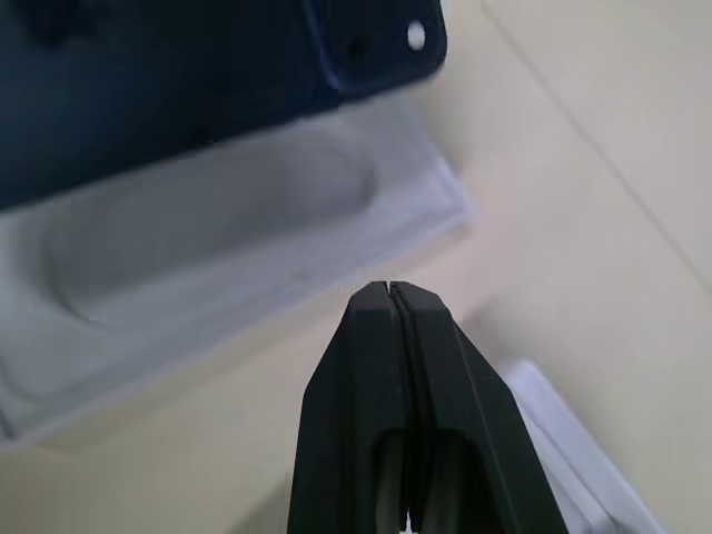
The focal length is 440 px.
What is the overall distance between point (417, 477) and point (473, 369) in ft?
0.059

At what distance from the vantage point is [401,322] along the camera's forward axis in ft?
0.252

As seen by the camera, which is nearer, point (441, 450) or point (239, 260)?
point (441, 450)

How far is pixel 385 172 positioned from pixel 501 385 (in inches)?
4.79

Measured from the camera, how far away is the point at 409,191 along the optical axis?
0.176 metres

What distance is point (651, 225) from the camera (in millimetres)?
208

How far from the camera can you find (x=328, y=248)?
0.161m

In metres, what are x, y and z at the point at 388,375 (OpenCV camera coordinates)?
(0.006, 0.016, 0.064)

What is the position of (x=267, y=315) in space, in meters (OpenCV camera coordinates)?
(-0.028, 0.017, 0.149)

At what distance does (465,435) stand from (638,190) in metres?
0.209

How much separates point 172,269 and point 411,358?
105 millimetres

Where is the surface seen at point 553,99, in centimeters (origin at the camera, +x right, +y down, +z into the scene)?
(10.1, -8.3, 21.5)

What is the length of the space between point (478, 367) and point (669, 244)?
19.3 cm

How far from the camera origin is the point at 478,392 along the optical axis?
0.210 ft

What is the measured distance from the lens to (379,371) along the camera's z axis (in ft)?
0.213

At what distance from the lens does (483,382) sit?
2.61 inches

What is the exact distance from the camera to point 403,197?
17.4 cm

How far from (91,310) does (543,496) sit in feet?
0.445

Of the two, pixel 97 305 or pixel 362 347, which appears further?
pixel 97 305

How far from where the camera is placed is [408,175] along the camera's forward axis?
0.177 meters
